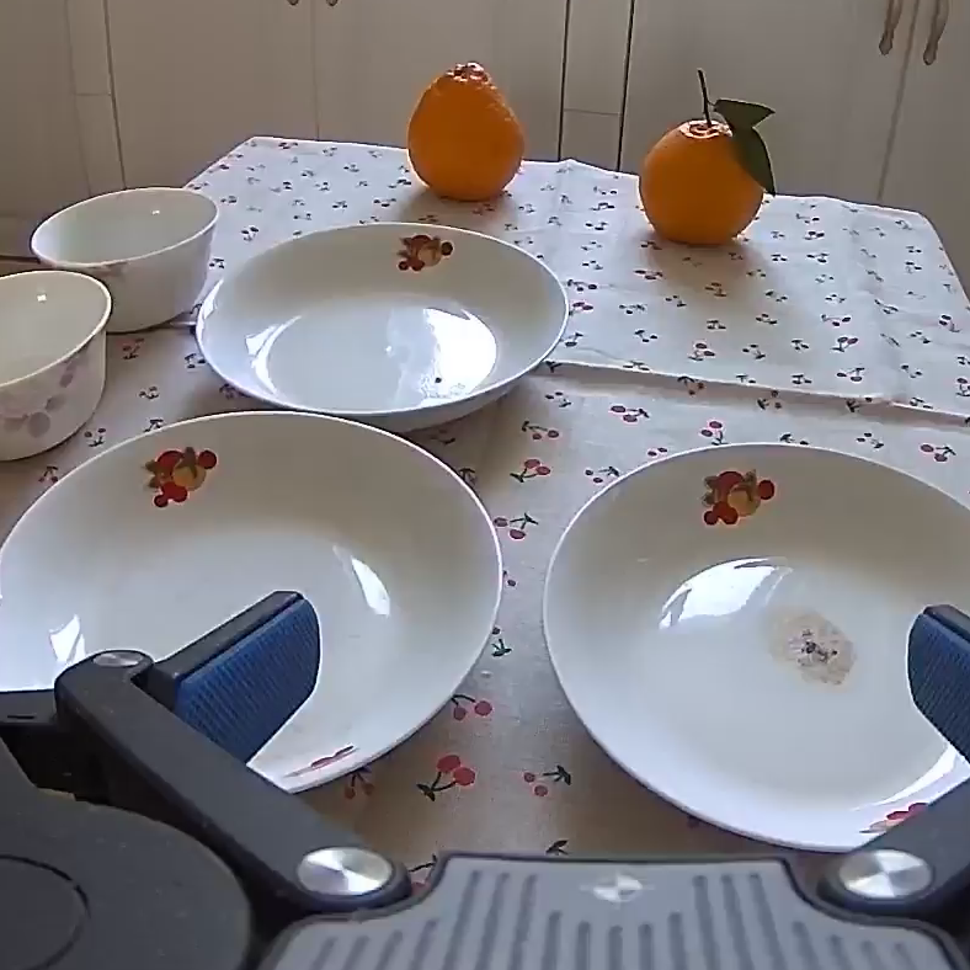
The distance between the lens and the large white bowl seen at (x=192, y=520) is 33.1 cm.
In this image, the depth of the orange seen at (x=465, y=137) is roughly 59.5 cm.
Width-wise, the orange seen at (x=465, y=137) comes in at 8.0 cm.
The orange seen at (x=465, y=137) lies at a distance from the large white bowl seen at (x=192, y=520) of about 35.1 cm.
